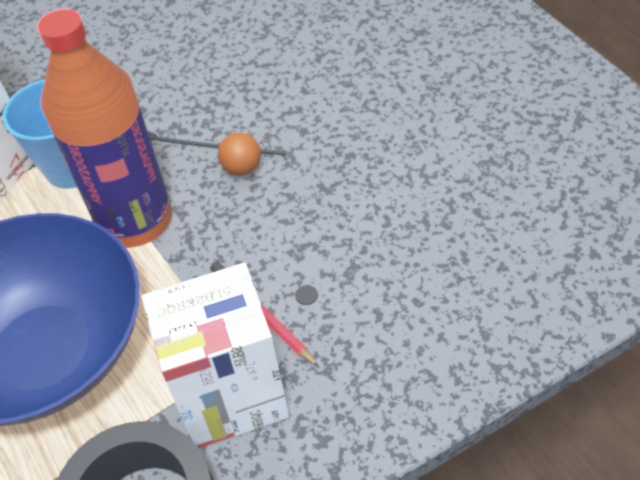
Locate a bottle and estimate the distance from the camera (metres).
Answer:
(102,134), 0.618 metres

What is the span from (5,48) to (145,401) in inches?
18.96

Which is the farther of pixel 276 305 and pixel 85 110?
pixel 276 305

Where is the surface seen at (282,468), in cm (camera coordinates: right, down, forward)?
(-2.7, 16.5, 59.7)

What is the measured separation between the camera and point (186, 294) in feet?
1.793

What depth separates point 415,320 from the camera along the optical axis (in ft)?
2.182

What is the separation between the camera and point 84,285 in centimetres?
68.8

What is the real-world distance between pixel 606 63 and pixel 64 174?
21.27 inches

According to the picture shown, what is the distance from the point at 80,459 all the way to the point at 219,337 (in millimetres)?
136

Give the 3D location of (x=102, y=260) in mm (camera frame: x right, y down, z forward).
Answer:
(-178, 17, 677)

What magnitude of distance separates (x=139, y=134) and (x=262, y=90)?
0.724 feet

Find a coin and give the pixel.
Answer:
(306, 295)

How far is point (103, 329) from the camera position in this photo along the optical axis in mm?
668

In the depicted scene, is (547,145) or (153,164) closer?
(153,164)

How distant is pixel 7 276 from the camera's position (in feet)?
2.261

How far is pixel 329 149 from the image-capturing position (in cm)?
78.5

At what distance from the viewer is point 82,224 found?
26.42 inches

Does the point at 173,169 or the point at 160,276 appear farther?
the point at 173,169

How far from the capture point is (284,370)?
25.40 inches
